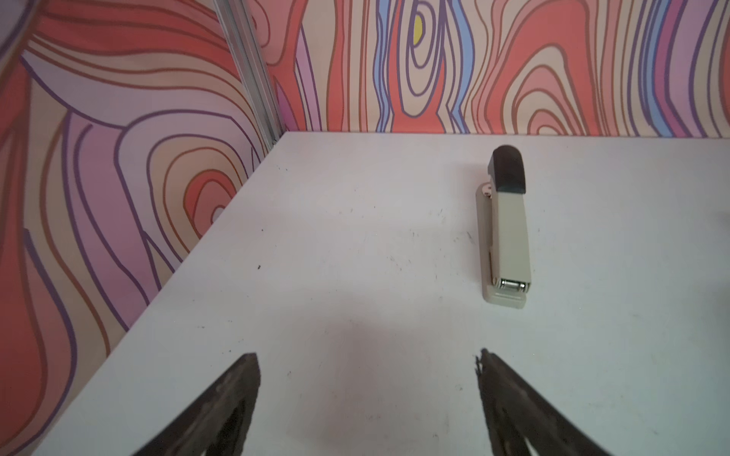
From this vantage point, how far off is point (233, 113)? Reply in plain English. Approximately 16.0 in.
From this vantage point, how far off is point (272, 379)? Reply in plain English. Approximately 7.8 in.
From this vantage point, how far off is point (235, 311)? Reply in plain English. Approximately 9.4 in.
From this vantage point, how far off is point (165, 251)? Reply in plain English. Approximately 12.5 in.
From this vantage point, how far off is point (602, 308)? Reply in plain English. Approximately 8.4 in.
From this vantage point, how far off is point (592, 65)? Reply in plain English. Approximately 14.1 in.
How far into the scene is point (151, 369), counting from the camera? Reply in plain English. 8.3 in from the camera.
